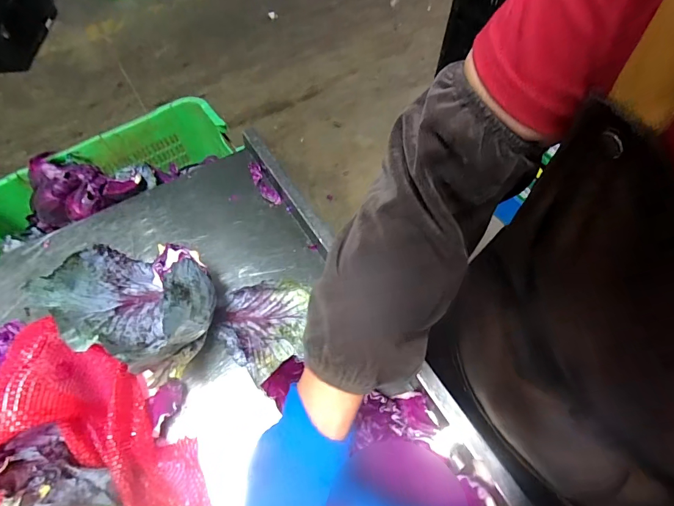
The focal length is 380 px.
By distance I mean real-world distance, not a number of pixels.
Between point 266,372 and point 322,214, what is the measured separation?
48.05 inches

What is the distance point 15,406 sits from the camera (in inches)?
14.82

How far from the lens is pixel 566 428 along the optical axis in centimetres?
32.1

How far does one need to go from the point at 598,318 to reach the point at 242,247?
49.5 cm

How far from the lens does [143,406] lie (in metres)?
0.466

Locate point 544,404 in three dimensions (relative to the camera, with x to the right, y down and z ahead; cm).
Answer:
(18.1, 13.2, 33.3)

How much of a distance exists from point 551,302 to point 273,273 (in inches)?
15.84

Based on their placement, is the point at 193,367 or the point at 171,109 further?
the point at 171,109

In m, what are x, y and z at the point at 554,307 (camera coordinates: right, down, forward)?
(0.145, 0.036, 0.254)

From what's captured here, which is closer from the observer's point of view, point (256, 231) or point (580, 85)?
point (580, 85)

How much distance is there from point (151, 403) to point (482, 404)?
1.305 ft

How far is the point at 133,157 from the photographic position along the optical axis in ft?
3.434

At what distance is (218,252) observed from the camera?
604mm

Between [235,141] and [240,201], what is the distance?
1224mm

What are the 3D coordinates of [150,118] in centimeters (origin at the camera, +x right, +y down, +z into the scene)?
(-48.9, -35.1, 99.9)

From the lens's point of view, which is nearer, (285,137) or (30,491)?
(30,491)

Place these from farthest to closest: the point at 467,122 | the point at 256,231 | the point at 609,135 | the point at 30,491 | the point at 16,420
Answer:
the point at 256,231
the point at 30,491
the point at 16,420
the point at 467,122
the point at 609,135

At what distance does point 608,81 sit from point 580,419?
261mm

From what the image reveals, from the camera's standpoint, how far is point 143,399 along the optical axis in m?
0.474

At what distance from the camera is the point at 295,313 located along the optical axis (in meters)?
0.525

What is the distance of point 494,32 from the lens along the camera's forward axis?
216mm

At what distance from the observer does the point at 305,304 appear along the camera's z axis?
1.709ft

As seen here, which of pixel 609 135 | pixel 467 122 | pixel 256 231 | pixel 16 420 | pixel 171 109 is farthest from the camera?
pixel 171 109
